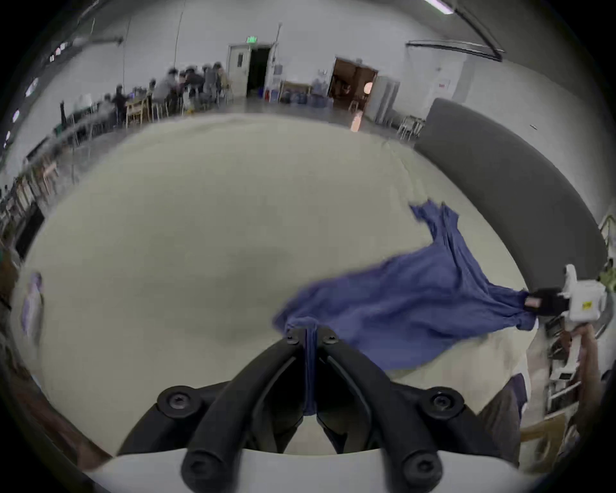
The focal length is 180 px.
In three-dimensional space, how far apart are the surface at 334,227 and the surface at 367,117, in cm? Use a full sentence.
The segment joining the surface at 334,227 and the surface at 367,117 has a length of 727.7 centimetres.
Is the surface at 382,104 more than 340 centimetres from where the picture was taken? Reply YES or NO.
YES.
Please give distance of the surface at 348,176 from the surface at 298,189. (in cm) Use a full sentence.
The distance from the surface at 348,176 to the surface at 298,189 is 19.0 centimetres.
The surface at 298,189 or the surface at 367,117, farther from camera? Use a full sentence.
Given the surface at 298,189 and the surface at 367,117, the farther one from the lens is the surface at 367,117.
